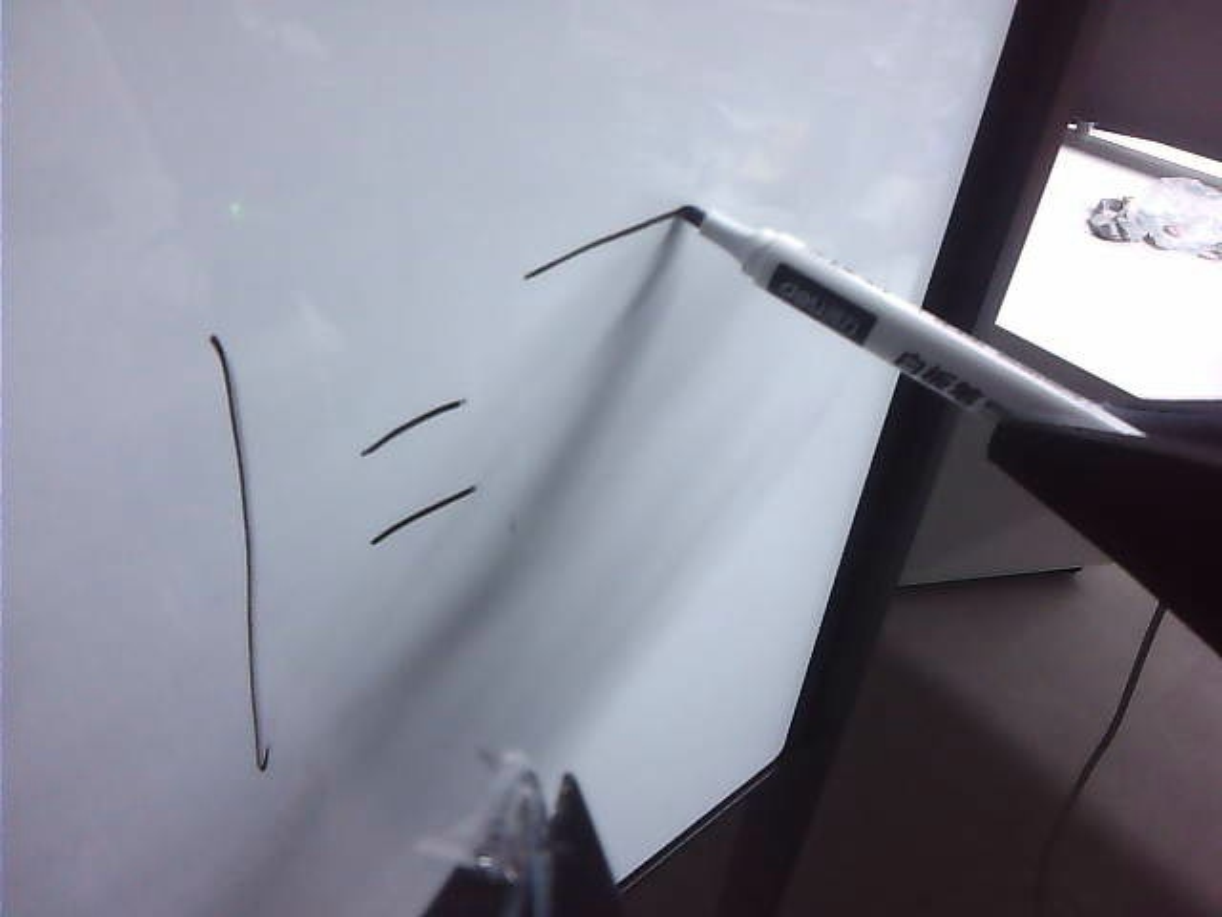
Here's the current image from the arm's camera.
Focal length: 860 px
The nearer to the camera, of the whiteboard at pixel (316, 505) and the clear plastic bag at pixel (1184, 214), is the whiteboard.
